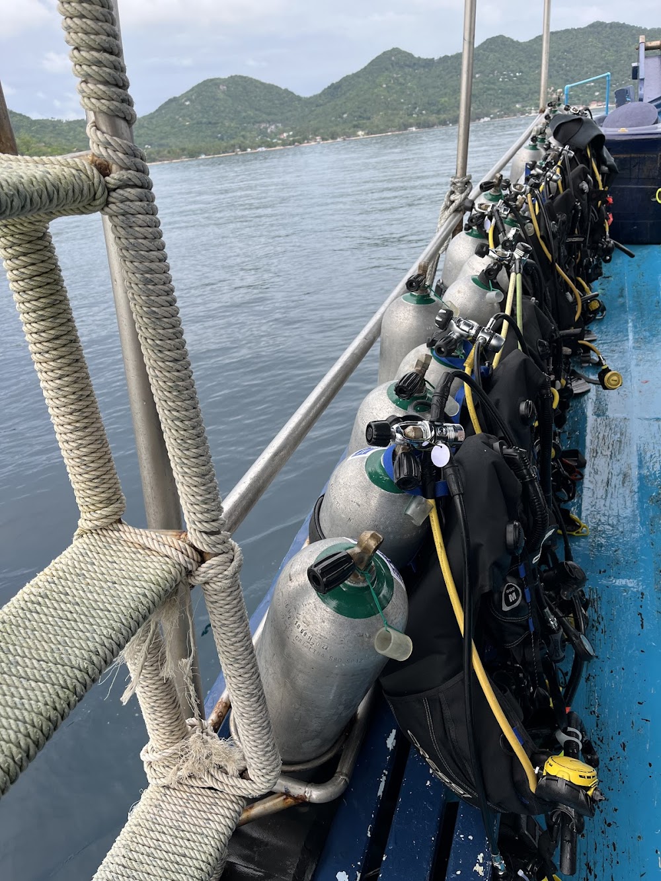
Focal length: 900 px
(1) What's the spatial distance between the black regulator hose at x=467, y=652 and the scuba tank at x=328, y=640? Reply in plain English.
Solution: Around 0.26 m.
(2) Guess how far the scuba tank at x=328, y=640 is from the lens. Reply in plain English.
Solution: The depth is 1.64 m.
